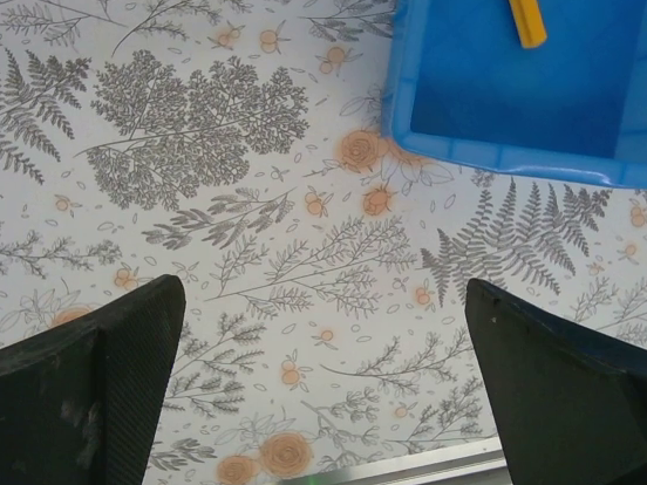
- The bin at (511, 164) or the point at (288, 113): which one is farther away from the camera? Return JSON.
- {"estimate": "point at (288, 113)"}
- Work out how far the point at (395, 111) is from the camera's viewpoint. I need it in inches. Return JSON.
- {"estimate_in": 9.7}
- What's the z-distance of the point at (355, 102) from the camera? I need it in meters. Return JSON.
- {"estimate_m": 0.322}
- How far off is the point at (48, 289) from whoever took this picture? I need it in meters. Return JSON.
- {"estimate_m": 0.323}
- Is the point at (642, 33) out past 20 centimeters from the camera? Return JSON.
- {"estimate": true}
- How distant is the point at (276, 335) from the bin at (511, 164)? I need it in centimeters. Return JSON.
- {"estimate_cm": 20.3}
